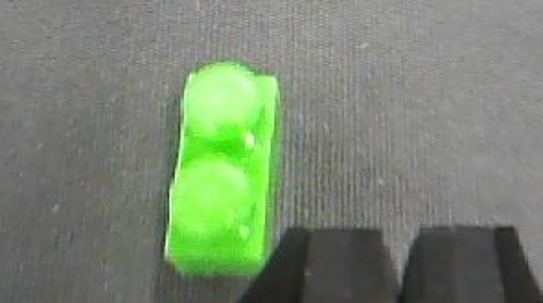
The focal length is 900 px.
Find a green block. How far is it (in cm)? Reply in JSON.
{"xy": [223, 184], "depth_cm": 29.7}
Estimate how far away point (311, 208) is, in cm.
33.2
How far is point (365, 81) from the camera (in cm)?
35.4
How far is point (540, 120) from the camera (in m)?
0.351
